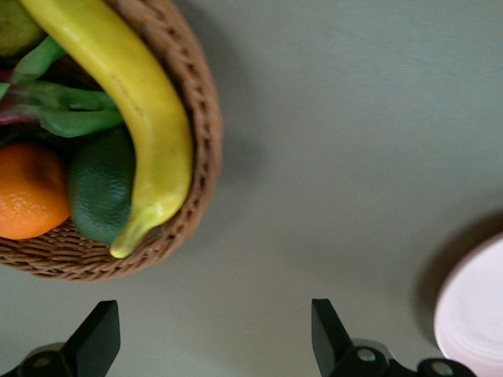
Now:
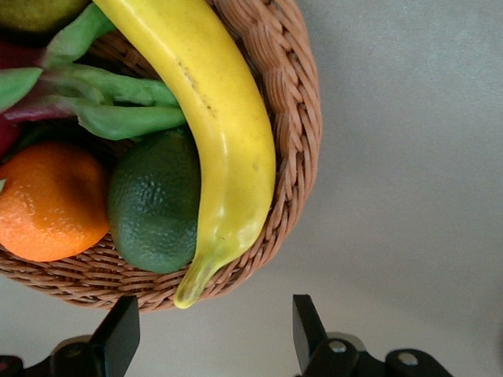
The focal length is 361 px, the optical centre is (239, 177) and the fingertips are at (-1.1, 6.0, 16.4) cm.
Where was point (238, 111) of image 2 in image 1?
[160, 111]
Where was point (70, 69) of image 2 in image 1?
[34, 84]
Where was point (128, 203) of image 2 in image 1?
[80, 185]
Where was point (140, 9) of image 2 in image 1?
[82, 39]
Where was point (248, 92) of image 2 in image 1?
[167, 96]
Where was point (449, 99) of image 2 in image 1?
[335, 100]
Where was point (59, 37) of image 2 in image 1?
[24, 60]
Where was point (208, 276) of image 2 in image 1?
[139, 234]
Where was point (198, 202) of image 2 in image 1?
[133, 181]
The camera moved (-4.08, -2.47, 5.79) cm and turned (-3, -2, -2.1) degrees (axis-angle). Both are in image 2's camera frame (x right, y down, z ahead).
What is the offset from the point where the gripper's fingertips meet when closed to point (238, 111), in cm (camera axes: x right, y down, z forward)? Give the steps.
In image 1: (160, 111)
Lens distortion: small
With the camera's turn undone = (160, 111) rotated by (3, 2, 2.1) degrees = (175, 89)
Parallax in x = 175 - 238 = -63 px
Pixels from centre = 175 - 239 = -64 px
Depth = (focal length · move right - pixels from centre · move ahead) / parallax = (361 · (-4.08) - (-64) · 5.79) / (-63) = (-1472.88 - (-370.56)) / (-63) = -1102.32 / (-63) = 17.5 cm
Right of the camera = (x - centre x) · depth / focal length = (238 - 239) · 17.5 / 361 = 0.0 cm
Down from the camera = (y - centre y) · depth / focal length = (111 - 177) · 17.5 / 361 = -3.2 cm
From the fingertips = (right, down, depth) - fingertips = (0.0, -3.2, 17.5) - (-1.1, 6.0, 16.4) = (1.1, -9.2, 1.1) cm
Is that point where the fingertips would close? no
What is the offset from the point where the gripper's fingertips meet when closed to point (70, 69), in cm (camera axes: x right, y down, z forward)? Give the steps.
In image 1: (34, 84)
Lens distortion: small, but the shift is too small to rely on once the turn is undone
Estimated depth ≈ 18.0 cm
Right of the camera = (x - centre x) · depth / focal length = (70 - 239) · 18.0 / 361 = -8.4 cm
Down from the camera = (y - centre y) · depth / focal length = (69 - 177) · 18.0 / 361 = -5.4 cm
From the fingertips = (right, down, depth) - fingertips = (-8.4, -5.4, 18.0) - (-1.1, 6.0, 16.4) = (-7.3, -11.4, 1.6) cm
Is that point where the fingertips would close? no
